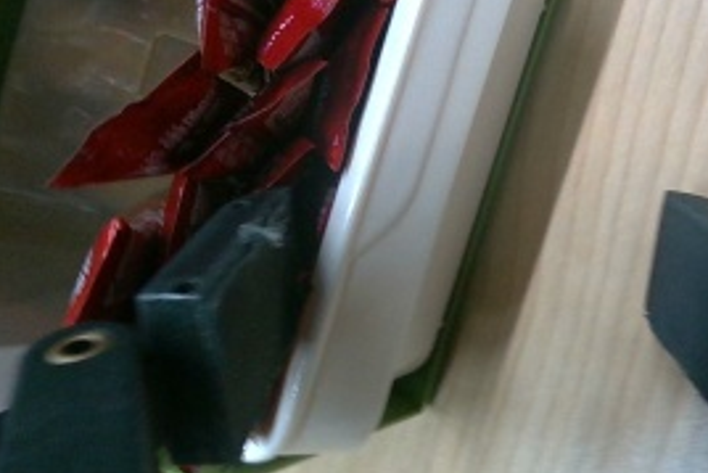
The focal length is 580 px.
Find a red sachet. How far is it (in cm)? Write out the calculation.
Location: (165, 128)
Opposite edges: (124, 110), (168, 169)
Size in the image = √((168 - 124)² + (169 - 110)²) = 74 px
True size ≈ 1.0 cm
Distance from the camera = focal length · true size / size in the image = 580 · 1.0 / 74 = 7.8 cm
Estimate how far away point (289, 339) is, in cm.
9.5
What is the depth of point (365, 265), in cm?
9.8
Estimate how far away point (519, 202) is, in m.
0.155
